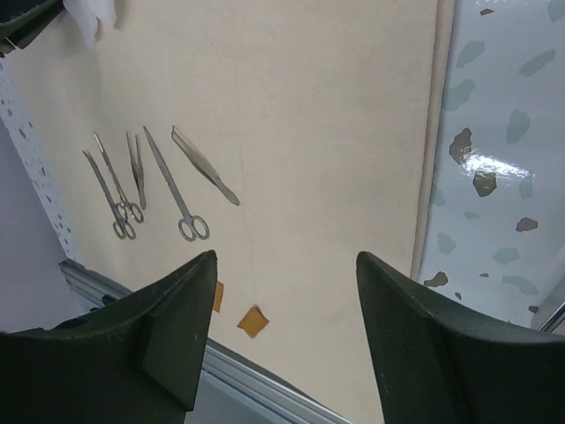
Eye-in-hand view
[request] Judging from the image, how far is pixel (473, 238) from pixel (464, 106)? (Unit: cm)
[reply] 8.0
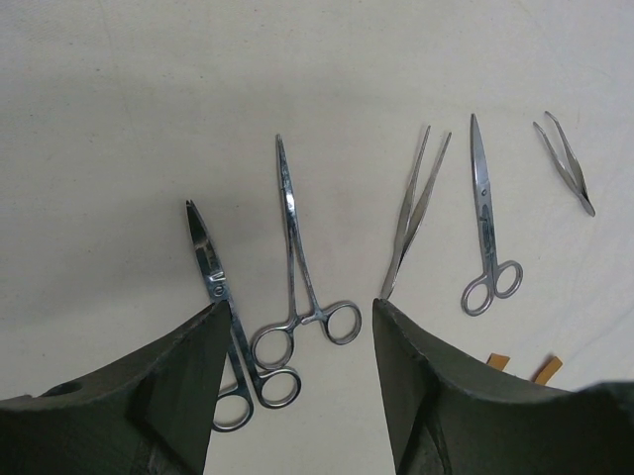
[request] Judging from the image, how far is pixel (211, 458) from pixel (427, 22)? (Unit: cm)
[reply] 26.5
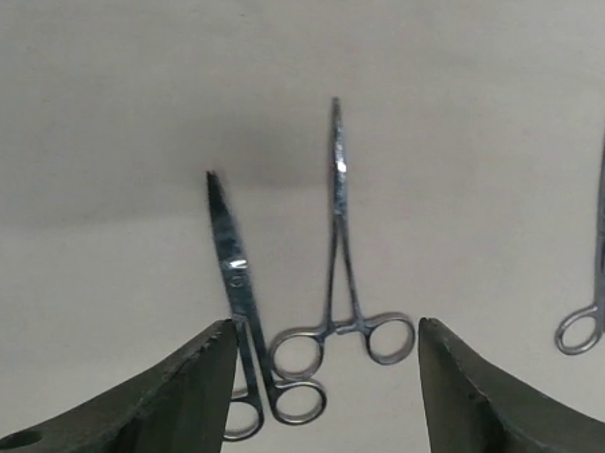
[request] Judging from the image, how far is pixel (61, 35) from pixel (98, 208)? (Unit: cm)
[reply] 5.6
